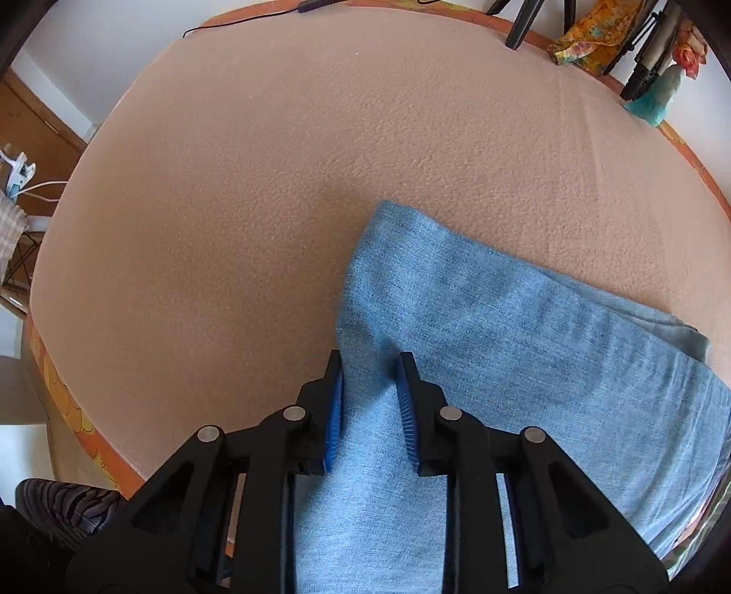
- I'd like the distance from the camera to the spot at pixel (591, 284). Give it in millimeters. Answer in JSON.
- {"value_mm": 139}
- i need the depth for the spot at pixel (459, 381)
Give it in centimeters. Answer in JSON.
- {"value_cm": 12.2}
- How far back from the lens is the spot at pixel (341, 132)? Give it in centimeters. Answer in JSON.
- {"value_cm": 17.3}
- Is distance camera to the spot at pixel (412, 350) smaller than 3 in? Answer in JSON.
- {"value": false}
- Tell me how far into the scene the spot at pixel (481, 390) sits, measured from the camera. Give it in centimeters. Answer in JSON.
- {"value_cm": 12.0}
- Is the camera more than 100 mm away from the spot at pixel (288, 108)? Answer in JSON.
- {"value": true}
